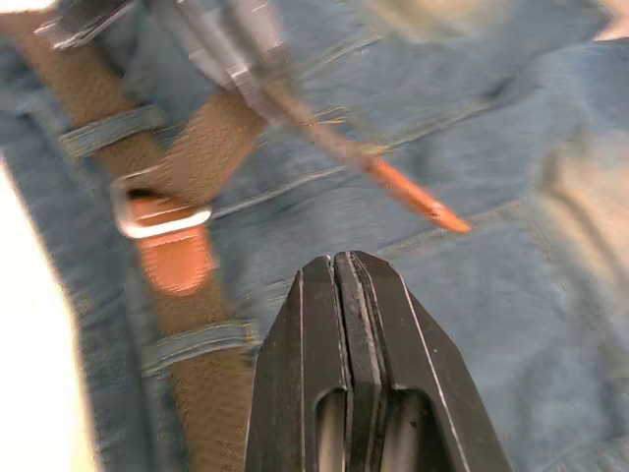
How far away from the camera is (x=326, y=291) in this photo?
7.3cm

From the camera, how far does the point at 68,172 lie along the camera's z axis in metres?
0.215

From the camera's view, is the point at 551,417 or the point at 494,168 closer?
the point at 551,417

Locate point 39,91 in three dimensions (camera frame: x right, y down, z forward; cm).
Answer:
(-16.5, -8.3, 23.0)

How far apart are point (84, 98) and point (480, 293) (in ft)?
0.856

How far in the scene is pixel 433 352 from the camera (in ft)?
0.207

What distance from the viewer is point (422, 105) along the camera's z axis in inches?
10.68

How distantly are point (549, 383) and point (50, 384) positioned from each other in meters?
0.254

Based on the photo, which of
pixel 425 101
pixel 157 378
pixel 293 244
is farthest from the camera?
pixel 425 101

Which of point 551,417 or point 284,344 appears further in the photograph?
point 551,417

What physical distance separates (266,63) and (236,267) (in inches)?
4.00

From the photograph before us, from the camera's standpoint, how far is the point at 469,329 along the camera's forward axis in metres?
0.215

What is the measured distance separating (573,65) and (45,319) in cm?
40.0

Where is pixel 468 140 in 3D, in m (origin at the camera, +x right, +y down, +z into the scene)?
(0.103, -0.060, 0.258)

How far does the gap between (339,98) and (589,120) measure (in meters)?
0.192

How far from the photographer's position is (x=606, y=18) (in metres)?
0.354

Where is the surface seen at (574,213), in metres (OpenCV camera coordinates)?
(0.174, -0.011, 0.256)

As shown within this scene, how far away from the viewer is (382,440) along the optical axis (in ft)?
0.203

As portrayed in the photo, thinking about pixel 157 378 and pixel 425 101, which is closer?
pixel 157 378

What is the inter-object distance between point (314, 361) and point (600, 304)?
243mm

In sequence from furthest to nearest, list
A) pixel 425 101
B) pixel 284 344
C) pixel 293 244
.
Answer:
pixel 425 101
pixel 293 244
pixel 284 344

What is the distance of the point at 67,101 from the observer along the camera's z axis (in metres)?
0.227

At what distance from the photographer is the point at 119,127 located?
22.5 cm
